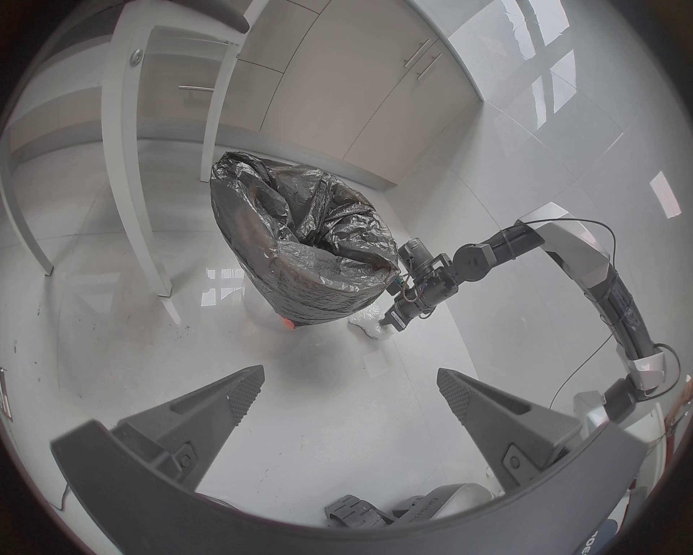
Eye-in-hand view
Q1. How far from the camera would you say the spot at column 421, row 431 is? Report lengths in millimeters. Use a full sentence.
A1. The camera is separated from the spot at column 421, row 431 by 409 mm.

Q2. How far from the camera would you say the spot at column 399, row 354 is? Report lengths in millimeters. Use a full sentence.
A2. The camera is separated from the spot at column 399, row 354 by 519 mm.

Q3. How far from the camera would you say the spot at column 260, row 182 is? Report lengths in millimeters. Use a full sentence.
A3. The camera is separated from the spot at column 260, row 182 by 182 mm.

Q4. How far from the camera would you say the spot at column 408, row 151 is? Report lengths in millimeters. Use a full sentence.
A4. The camera is separated from the spot at column 408, row 151 by 812 mm.

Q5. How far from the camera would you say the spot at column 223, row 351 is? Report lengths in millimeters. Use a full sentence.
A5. The camera is separated from the spot at column 223, row 351 by 288 mm.

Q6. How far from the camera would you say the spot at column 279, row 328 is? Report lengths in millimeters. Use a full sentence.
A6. The camera is separated from the spot at column 279, row 328 by 373 mm.

